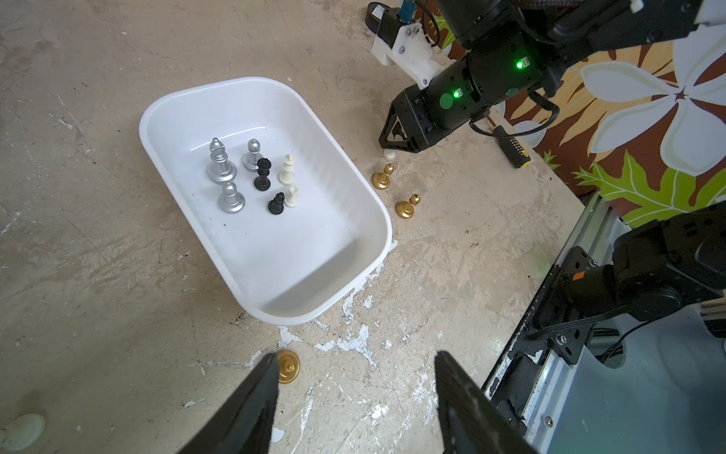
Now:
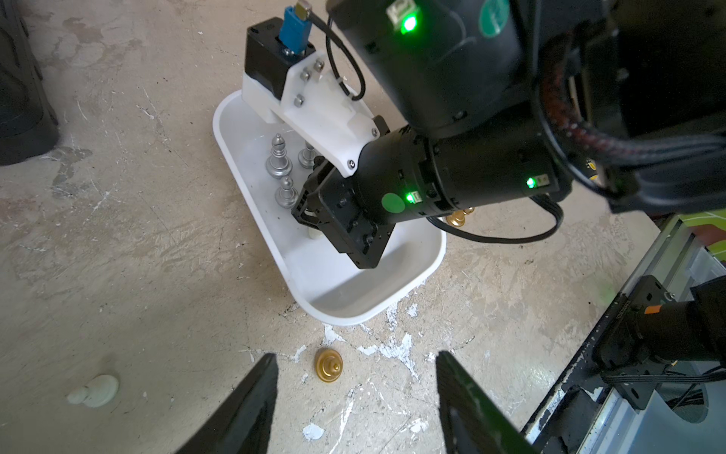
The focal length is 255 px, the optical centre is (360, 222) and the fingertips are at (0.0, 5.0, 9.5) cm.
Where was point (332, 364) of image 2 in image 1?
[285, 365]
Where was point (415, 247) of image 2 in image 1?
[366, 241]
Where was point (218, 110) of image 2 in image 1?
[145, 116]
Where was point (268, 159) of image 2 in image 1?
[207, 166]
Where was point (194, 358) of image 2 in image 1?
[136, 380]
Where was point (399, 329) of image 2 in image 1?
[355, 322]
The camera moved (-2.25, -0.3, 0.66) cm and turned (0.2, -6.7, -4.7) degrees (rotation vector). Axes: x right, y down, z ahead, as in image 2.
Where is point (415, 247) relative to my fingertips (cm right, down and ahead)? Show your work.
Match in image 1: (366, 241)
Lens distortion: small
Corrected for the turn = (366, 241) rotated by (-0.2, 6.7, 4.7) degrees = (394, 244)
Parallax in x = 394 - 415 = -21 px
Pixels from centre = 394 - 360 = 34 px
Depth = (focal length * move right - pixels from centre * move ahead) / parallax = (255 * (-2.25) - 34 * 0.66) / (-21) = (-573.75 - 22.44) / (-21) = -596.19 / (-21) = 28.4 cm
Right of the camera ≈ 6.2 cm
Down from the camera ≈ 2.6 cm
Offset = (right, down, depth) - fingertips = (6.2, 2.6, 28.4) - (0.0, 5.0, 9.5) = (6.2, -2.4, 18.9) cm
Between the fingers? no
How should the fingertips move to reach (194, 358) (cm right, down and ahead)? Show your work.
Match in image 1: (136, 380)
Lens distortion: small
Corrected for the turn = (136, 380) rotated by (-0.2, 6.7, 4.7) degrees = (173, 351)
Parallax in x = 173 - 194 = -21 px
Pixels from centre = 173 - 360 = -187 px
Depth = (focal length * move right - pixels from centre * move ahead) / parallax = (255 * (-2.25) - (-187) * 0.66) / (-21) = (-573.75 - (-123.42)) / (-21) = -450.33 / (-21) = 21.4 cm
Right of the camera ≈ -13.9 cm
Down from the camera ≈ 10.7 cm
Offset = (right, down, depth) - fingertips = (-13.9, 10.7, 21.4) - (0.0, 5.0, 9.5) = (-13.9, 5.7, 11.9) cm
Between the fingers? no
